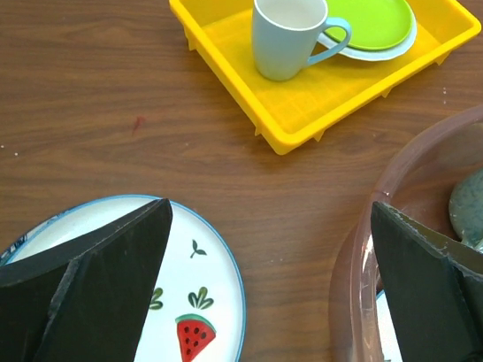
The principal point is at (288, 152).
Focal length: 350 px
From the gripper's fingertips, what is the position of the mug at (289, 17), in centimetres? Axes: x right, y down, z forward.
(0.9, -18.6, 26.2)

